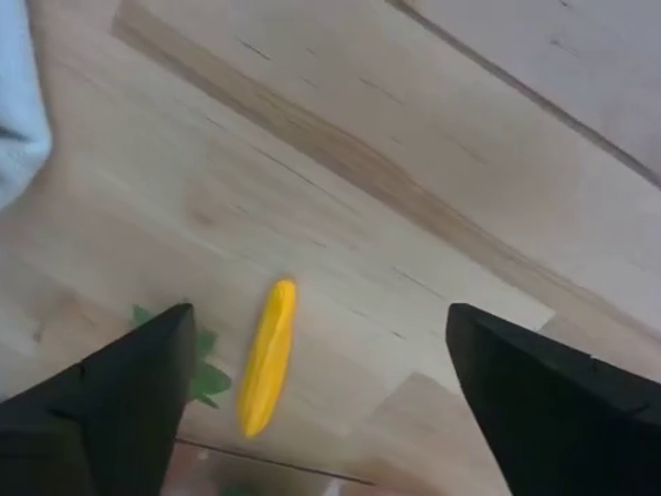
Input: Which of point <309, 113> or point <512, 398> is the shorter distance from the camera? Return JSON.
Output: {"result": "point <512, 398>"}
Input: Which of point <179, 285> or point <453, 467> is the shorter distance from the camera? Return JSON.
Output: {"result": "point <179, 285>"}
Input: Which of point <599, 433> or point <327, 131> is the shorter distance from the camera? Return JSON.
Output: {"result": "point <599, 433>"}
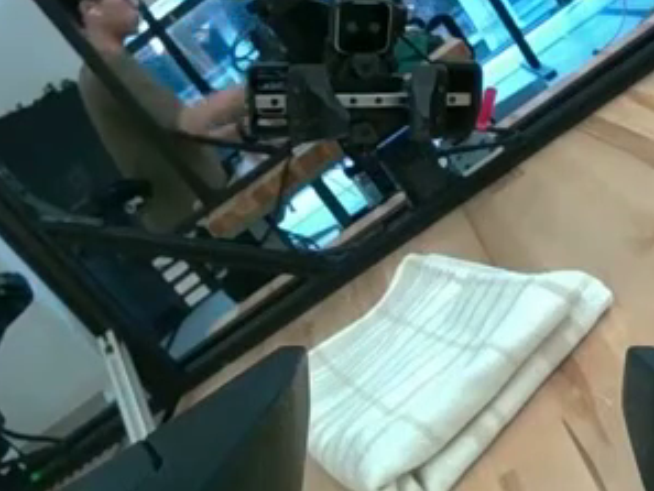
Input: Which of point <575, 225> or point <619, 412> is the shorter distance from the camera? Return JSON.
Output: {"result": "point <619, 412>"}
Input: Which of point <183, 172> or point <67, 258> is the shorter distance from the camera? Return JSON.
Output: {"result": "point <67, 258>"}
Input: Which of point <157, 203> or point <652, 236> is the shorter distance from the camera? Return JSON.
Output: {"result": "point <652, 236>"}
